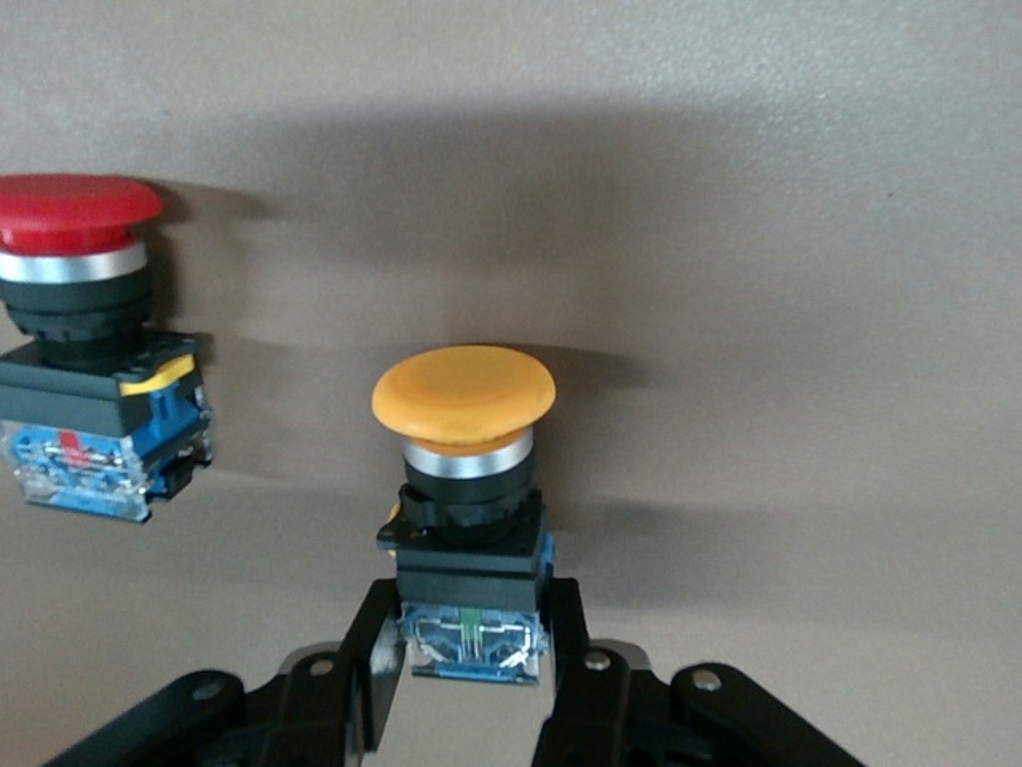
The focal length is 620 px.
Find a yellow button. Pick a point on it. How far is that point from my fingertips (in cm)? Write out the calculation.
Where the fingertips would meet: at (474, 611), depth ≈ 16.4 cm
Yellow button: at (455, 395), depth ≈ 13.0 cm
Ahead = object depth - fingertip depth = 13.0 - 16.4 = -3.4 cm
Right of the fingertips ≈ -0.2 cm
Down from the fingertips ≈ -5.8 cm
Distance = √(ahead² + right² + down²) = √((-3.4)² + (-0.2)² + (-5.8)²) = 6.7 cm
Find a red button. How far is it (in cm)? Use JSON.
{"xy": [55, 214], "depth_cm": 12.8}
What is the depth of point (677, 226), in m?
0.13
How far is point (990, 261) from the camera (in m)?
0.13
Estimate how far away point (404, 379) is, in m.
0.14
